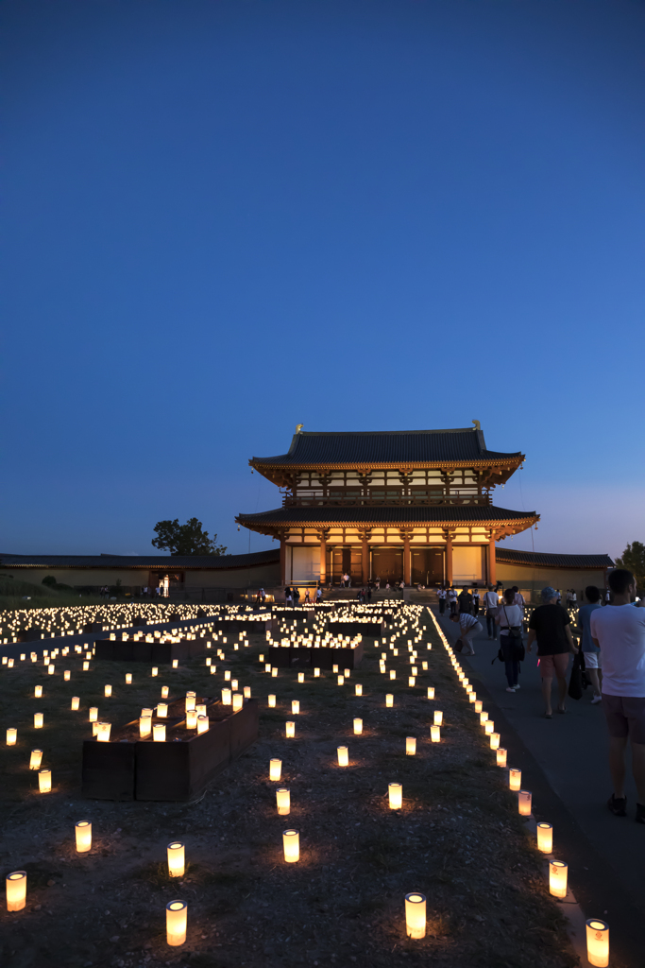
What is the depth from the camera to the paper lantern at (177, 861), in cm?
306.2
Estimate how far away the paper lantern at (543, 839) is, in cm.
339.8
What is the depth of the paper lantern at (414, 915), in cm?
254.5
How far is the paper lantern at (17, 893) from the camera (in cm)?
274.6
